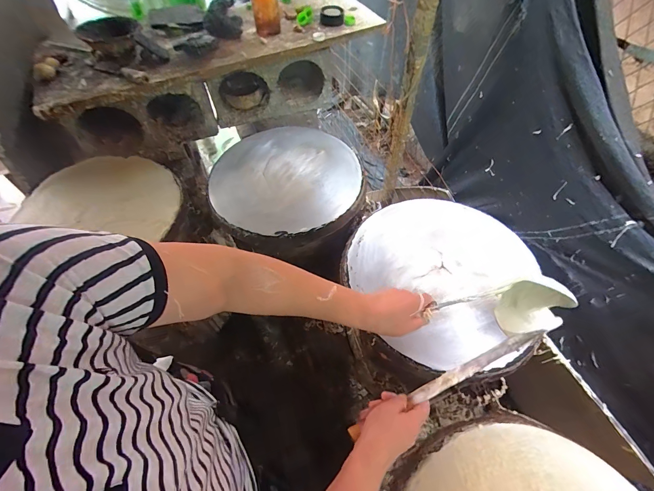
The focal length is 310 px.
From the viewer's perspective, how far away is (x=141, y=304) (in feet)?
0.872

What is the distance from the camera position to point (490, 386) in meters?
0.565

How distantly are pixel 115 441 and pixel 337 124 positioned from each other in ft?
8.304

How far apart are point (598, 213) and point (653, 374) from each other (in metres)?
0.610

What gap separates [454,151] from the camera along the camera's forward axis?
4.634 ft

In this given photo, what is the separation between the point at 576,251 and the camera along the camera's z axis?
1.059 m

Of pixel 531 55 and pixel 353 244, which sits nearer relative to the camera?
pixel 353 244

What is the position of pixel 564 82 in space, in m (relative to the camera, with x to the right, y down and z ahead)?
(0.748, -0.513, 0.970)

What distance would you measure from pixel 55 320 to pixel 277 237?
1.575ft

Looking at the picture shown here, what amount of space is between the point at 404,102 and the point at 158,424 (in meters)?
1.121

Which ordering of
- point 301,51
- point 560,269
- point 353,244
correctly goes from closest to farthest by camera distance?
point 353,244 < point 301,51 < point 560,269

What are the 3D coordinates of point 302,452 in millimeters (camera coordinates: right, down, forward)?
(-92, 765, 1137)

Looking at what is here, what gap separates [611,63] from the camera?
2.799 feet

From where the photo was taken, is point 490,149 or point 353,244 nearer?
point 353,244

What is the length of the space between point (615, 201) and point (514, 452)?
2.913ft

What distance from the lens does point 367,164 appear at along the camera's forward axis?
6.280 feet

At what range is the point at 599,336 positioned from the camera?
3.987 ft

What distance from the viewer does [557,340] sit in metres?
1.357

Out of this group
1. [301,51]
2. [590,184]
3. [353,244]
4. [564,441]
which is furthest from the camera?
[590,184]

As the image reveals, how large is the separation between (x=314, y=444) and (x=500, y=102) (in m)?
1.479

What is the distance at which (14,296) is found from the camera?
18.2 cm

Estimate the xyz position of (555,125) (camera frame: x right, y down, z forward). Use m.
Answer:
(0.749, -0.393, 1.009)

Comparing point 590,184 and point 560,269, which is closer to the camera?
point 590,184
